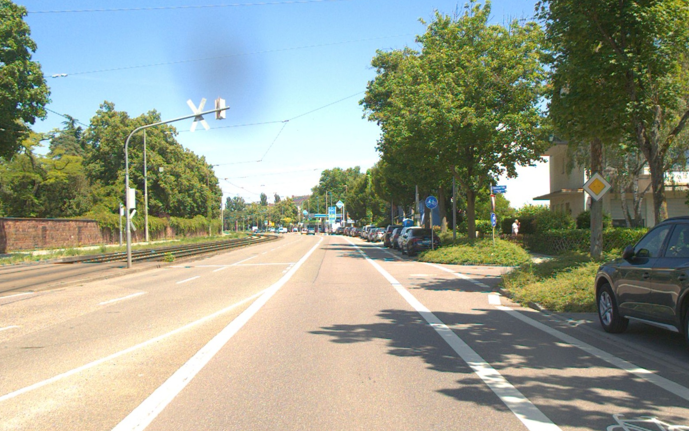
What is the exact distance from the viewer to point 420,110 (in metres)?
33.5

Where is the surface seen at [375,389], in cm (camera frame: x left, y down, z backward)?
(-30, 159, -688)

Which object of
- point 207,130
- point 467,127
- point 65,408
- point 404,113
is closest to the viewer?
point 65,408

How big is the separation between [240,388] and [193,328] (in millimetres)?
4475

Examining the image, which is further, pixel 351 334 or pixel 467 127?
pixel 467 127

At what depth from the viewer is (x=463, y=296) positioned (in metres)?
16.8

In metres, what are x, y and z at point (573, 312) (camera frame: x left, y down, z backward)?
(-4.33, 1.74, -13.47)

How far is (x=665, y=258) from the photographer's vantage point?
9.22 meters

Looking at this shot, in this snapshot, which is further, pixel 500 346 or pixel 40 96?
pixel 40 96

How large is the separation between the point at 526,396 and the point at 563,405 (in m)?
0.36

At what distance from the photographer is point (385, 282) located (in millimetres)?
20482

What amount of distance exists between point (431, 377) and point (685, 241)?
3.96 metres

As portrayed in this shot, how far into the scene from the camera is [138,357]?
28.6 feet

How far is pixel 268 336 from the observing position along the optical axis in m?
10.1

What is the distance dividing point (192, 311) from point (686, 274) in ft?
28.4

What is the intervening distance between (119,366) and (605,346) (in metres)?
6.28

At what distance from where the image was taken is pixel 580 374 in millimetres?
7627

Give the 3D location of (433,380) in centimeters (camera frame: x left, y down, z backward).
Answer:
(-90, 159, -723)

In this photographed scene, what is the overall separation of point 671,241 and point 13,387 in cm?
790

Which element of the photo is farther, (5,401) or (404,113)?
(404,113)

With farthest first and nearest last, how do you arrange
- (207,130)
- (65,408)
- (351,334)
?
(207,130) → (351,334) → (65,408)

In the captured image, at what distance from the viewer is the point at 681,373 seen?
25.6 ft

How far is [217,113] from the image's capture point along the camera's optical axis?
28342 mm
